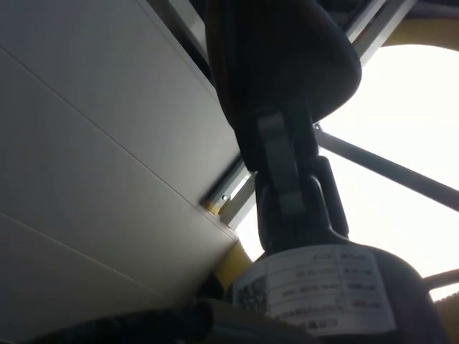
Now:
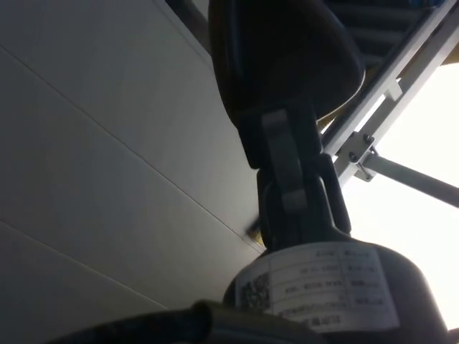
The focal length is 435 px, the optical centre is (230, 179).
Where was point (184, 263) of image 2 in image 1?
[140, 231]
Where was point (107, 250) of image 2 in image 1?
[64, 219]
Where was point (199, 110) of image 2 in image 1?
[157, 82]
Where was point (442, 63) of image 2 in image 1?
[383, 44]
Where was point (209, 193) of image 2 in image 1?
[166, 164]
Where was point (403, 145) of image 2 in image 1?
[345, 121]
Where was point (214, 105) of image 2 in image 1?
[171, 78]
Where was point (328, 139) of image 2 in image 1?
hidden
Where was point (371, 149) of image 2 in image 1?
[317, 124]
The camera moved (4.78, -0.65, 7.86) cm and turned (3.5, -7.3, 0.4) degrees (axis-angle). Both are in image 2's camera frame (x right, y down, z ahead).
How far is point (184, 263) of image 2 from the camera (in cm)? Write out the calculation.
Match in image 1: (140, 231)
Lens distortion: small
With the camera's turn undone = (140, 231) rotated by (-3.5, 7.3, -0.4) degrees = (197, 257)
Shift in x = 197 − 184 = 13 px
Pixels from centre = 197 − 230 = -33 px
Depth = (focal length × move right − pixels from centre × move ahead) ÷ shift = (435 × 4.78 − (-33) × 7.86) ÷ 13 = (2079.3 − (-259.38)) ÷ 13 = 2338.68 ÷ 13 = 179.9 cm
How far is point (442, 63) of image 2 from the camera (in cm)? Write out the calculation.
Match in image 1: (383, 44)
Lens distortion: small
With the camera's turn undone = (383, 44) rotated by (-3.5, 7.3, -0.4) degrees = (444, 65)
Shift in x = 444 − 442 = 2 px, too small to triangulate
Depth by eye ≈ 237.3 cm
